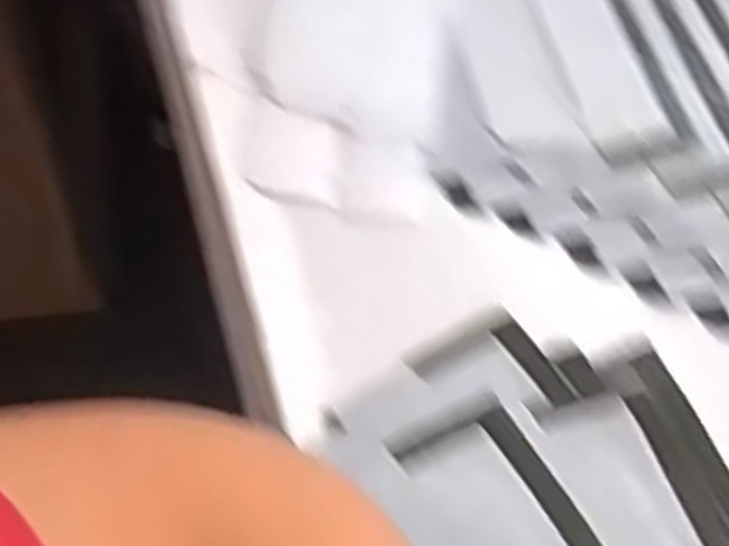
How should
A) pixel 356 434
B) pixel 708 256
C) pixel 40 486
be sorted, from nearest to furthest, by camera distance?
pixel 40 486 → pixel 356 434 → pixel 708 256

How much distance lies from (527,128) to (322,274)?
0.107 m

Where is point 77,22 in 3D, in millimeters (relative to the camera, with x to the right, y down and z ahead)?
(-255, -223, 971)

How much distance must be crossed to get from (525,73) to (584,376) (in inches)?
5.46

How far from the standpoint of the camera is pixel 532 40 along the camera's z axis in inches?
18.53

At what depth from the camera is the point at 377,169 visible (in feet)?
1.426

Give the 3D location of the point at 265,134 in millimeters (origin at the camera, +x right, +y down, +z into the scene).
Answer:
(-39, -55, 438)

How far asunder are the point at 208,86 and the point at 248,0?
4.8cm

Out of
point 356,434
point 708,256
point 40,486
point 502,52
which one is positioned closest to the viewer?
point 40,486

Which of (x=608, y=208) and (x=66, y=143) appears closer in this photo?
(x=608, y=208)

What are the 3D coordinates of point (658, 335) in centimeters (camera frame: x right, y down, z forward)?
(10.6, 2.2, 39.9)

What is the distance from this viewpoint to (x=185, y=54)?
458mm

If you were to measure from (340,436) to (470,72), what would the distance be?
0.564 feet

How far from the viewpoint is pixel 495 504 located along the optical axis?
0.354 m

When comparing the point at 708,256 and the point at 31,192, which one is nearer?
the point at 708,256

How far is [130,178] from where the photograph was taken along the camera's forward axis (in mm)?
1109

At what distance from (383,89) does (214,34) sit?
7.6 centimetres

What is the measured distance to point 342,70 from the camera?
0.457 m

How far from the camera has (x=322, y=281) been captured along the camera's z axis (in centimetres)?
40.3

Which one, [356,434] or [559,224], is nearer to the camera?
[356,434]

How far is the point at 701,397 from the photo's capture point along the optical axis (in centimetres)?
38.8

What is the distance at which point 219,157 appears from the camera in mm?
430

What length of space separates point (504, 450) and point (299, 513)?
0.181 metres
